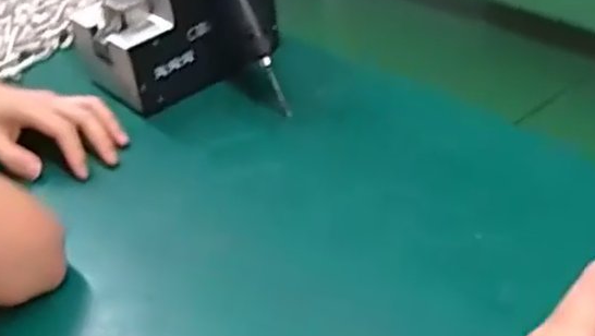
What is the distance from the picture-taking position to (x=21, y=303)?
0.535 meters

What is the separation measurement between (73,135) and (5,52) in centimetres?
26.4

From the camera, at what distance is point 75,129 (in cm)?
66.0

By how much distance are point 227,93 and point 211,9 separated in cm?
8.6

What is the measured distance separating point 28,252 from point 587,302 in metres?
0.385

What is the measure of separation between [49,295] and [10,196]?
8.6cm

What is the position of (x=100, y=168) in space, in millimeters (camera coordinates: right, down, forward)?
(-181, 0, 662)

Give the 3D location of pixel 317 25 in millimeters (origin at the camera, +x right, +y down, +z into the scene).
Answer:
(39, -280, 1415)

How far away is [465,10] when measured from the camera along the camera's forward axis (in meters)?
1.182

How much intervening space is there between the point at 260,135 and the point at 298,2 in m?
0.783

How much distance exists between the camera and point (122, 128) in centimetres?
69.4

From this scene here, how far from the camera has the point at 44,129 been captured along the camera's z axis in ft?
2.156

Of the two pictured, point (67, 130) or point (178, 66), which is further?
point (178, 66)

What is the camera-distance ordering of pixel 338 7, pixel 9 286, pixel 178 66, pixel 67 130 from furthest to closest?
pixel 338 7, pixel 178 66, pixel 67 130, pixel 9 286

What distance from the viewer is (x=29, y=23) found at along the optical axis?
89.8 cm

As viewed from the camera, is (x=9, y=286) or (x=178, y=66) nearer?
(x=9, y=286)

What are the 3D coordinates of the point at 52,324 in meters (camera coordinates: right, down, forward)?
(-0.188, 0.119, 0.554)

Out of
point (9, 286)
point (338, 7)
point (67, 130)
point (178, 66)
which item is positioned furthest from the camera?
point (338, 7)

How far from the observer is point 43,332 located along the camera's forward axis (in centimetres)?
55.0

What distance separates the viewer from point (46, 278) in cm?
54.0

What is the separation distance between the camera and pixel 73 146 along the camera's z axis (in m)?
0.653

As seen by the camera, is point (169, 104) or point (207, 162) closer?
point (207, 162)

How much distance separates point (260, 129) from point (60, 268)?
0.235m
